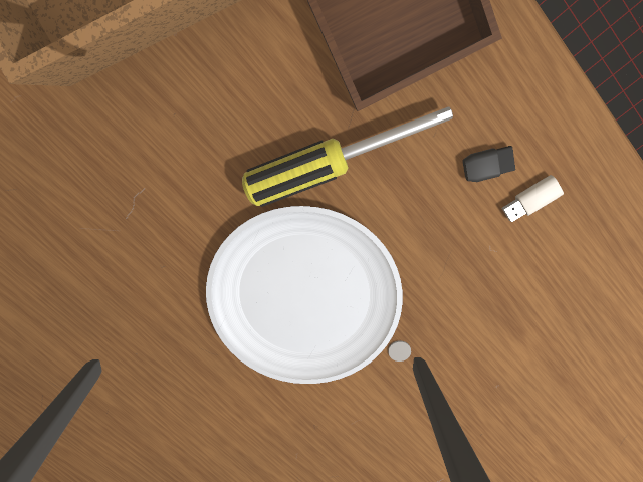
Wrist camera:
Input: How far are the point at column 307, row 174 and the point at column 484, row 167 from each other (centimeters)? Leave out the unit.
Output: 12.3
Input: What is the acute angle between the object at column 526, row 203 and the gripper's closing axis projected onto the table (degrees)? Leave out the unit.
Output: 36
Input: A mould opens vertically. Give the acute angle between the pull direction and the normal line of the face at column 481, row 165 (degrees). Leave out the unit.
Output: 0
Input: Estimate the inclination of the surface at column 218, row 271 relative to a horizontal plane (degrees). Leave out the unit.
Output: 29
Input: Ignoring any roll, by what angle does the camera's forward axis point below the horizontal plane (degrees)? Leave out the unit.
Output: 71
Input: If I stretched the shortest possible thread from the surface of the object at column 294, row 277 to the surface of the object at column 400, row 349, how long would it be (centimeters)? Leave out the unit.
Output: 1.2
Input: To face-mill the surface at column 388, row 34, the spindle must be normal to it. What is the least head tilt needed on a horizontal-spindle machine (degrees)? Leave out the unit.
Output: 90
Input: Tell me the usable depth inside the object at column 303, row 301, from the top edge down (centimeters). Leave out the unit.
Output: 0.9
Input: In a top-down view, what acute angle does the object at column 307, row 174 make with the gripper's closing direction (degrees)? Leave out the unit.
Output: 22
